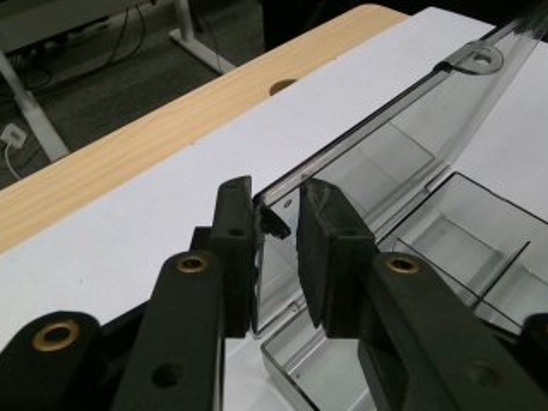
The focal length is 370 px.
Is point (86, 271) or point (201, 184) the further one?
point (201, 184)

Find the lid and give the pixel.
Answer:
(403, 129)

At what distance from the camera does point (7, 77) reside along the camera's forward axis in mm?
1264

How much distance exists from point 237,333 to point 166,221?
0.743ft

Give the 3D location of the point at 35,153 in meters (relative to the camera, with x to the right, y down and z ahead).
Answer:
(-0.846, -0.185, 1.259)

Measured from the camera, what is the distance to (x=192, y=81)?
5.063 feet

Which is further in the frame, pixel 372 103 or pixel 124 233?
pixel 372 103

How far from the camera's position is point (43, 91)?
1.51 metres

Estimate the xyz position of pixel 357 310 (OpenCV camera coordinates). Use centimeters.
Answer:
(1.8, 2.4, 8.5)

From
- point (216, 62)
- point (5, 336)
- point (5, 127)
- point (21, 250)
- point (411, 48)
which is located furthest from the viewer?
point (216, 62)

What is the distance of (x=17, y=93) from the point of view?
1308 mm

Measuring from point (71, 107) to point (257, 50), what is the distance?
2.767 ft

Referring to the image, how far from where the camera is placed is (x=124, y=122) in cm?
138.4

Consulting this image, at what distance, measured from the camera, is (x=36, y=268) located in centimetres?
27.2

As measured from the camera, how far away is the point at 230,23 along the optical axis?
1860 millimetres

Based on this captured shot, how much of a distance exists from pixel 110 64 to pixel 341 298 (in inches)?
72.99

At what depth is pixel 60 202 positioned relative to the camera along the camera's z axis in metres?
0.34

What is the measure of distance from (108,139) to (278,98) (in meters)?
0.19
